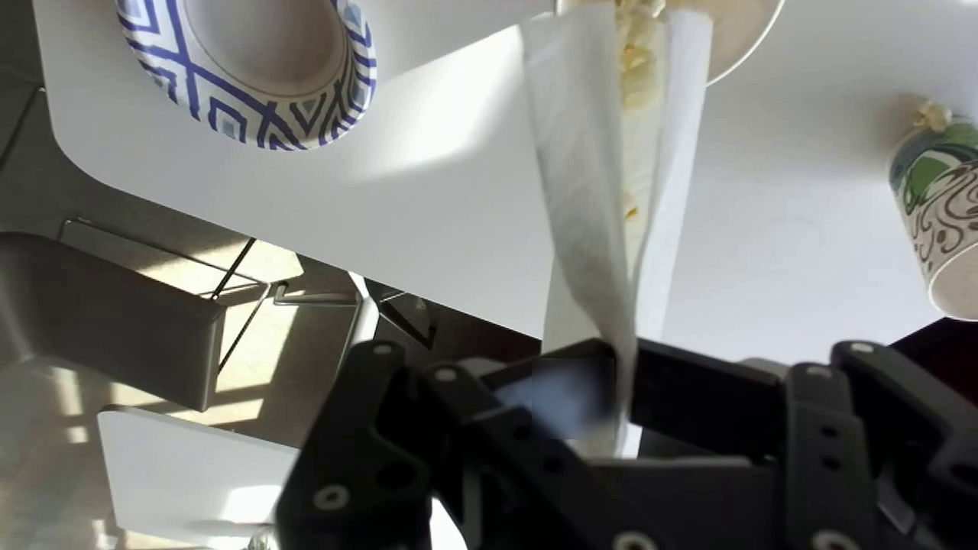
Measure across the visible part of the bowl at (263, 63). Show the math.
Physical size ≈ 15.2 cm
Edge pixels: (149, 75), (376, 75)
Apparent size = 376 - 149 = 227 px
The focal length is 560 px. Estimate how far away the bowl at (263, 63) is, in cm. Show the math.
Distance from the camera = focal length * physical size / apparent size = 560 * 15.2 / 227 = 37.5 cm
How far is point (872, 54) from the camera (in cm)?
34.0
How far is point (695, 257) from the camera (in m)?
0.474
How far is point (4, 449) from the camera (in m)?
2.995
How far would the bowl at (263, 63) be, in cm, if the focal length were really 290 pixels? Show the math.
Distance from the camera = focal length * physical size / apparent size = 290 * 15.2 / 227 = 19.4 cm
